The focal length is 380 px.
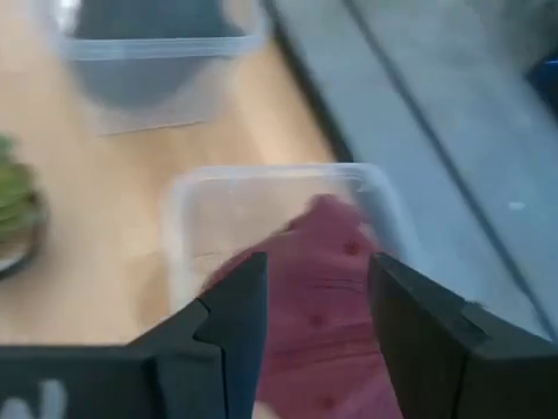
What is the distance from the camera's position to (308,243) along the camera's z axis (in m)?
0.240

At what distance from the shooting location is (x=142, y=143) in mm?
425

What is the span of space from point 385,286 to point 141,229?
0.341 meters

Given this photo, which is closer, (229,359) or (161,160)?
(229,359)

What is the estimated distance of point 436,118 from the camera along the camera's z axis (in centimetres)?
192.2

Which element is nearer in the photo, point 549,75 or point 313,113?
point 313,113

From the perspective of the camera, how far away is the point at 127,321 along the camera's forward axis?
0.353 metres

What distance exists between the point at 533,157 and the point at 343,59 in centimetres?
120.1

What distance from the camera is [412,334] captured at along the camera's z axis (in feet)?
0.257

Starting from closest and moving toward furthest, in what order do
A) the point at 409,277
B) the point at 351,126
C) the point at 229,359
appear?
the point at 229,359 < the point at 409,277 < the point at 351,126

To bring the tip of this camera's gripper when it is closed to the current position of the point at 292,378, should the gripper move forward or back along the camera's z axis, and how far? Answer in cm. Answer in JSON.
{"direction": "forward", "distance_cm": 13.9}

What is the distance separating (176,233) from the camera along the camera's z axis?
0.253 m

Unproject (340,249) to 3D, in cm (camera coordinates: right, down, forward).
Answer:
(3.9, 2.5, 23.8)

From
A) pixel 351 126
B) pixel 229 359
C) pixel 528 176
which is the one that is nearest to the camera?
pixel 229 359

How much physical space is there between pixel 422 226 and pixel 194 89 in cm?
144.6

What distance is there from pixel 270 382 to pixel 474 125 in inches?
83.49

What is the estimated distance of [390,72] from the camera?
194.0 cm

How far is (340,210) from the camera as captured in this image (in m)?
0.247

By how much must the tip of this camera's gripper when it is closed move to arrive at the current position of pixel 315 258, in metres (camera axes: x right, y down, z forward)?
(0.010, 0.013, 0.129)

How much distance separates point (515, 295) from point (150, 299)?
5.750 feet

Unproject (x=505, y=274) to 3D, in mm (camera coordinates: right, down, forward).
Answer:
(1017, 290, 1667)

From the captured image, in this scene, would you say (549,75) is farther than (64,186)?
Yes

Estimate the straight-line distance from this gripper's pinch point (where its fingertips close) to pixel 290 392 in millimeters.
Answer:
173

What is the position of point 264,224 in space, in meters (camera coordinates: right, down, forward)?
(-0.014, 0.014, 0.372)

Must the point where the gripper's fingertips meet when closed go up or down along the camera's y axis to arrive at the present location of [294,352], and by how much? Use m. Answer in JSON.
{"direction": "down", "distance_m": 0.075}

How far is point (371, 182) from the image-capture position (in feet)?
1.055

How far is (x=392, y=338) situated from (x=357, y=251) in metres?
0.151
